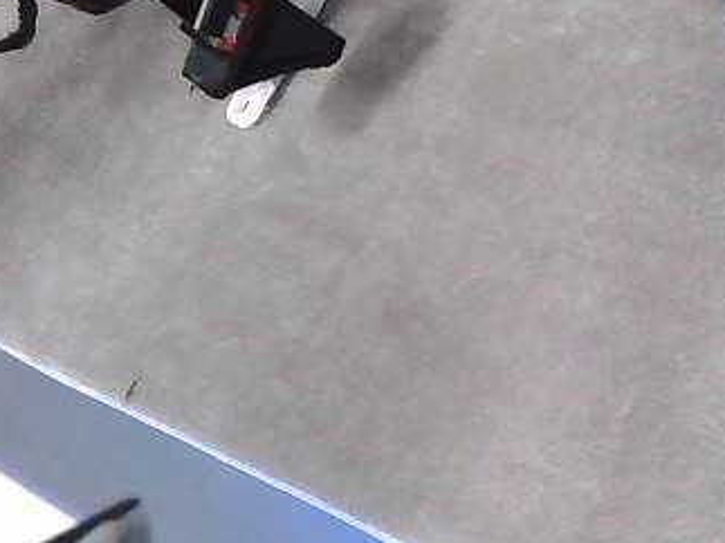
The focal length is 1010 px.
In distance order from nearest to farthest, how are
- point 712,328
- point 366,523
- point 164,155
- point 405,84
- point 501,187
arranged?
point 712,328 → point 366,523 → point 501,187 → point 405,84 → point 164,155

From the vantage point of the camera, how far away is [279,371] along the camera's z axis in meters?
0.432

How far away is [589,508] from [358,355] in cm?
11.9

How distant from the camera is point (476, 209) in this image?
419 millimetres

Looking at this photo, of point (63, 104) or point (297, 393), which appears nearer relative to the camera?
point (297, 393)

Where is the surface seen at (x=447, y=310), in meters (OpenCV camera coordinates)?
(0.034, 0.016, 0.405)

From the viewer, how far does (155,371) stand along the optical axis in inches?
18.18

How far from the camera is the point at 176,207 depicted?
1.636ft

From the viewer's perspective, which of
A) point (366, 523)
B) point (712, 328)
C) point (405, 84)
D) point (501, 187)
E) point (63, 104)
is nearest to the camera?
point (712, 328)

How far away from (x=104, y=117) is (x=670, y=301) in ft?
1.045

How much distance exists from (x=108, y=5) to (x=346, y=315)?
15.0cm

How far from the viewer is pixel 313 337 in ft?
1.414

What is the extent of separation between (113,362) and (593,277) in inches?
8.83

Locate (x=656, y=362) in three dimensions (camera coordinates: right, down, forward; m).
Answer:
(0.105, 0.033, 0.354)

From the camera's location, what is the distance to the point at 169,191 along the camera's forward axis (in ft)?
1.656

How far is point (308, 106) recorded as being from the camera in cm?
48.6

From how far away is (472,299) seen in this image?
0.402m

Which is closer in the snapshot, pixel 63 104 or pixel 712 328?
pixel 712 328

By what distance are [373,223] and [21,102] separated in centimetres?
24.3

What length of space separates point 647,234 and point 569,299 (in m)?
0.039

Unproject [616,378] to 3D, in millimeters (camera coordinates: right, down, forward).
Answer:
(92, 39, 359)

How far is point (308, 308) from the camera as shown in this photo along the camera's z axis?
1.437 feet

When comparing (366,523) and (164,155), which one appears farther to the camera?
(164,155)
